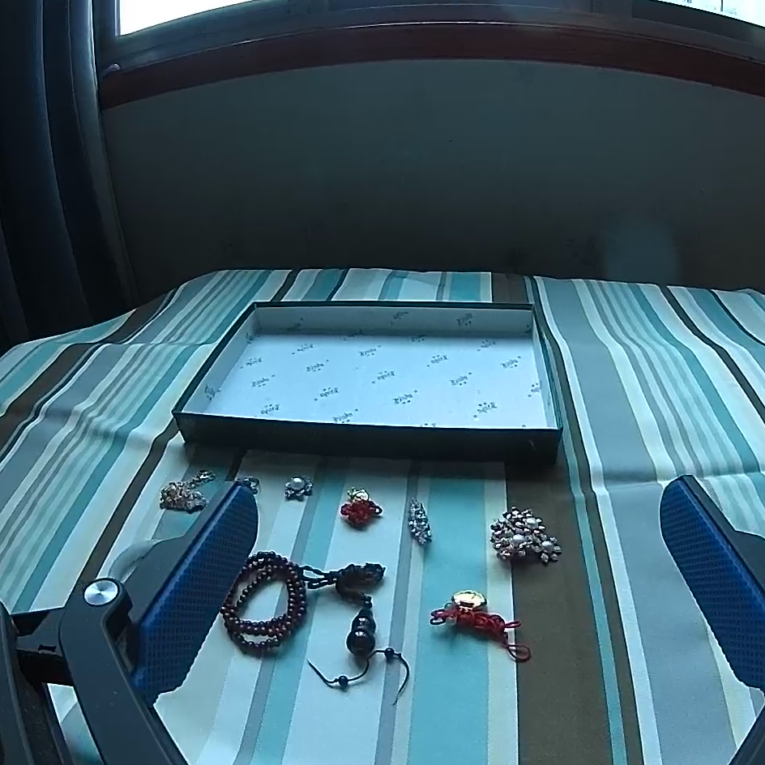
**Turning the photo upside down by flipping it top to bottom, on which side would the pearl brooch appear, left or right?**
right

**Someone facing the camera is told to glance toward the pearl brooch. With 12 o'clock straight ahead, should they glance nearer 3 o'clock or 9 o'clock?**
9 o'clock

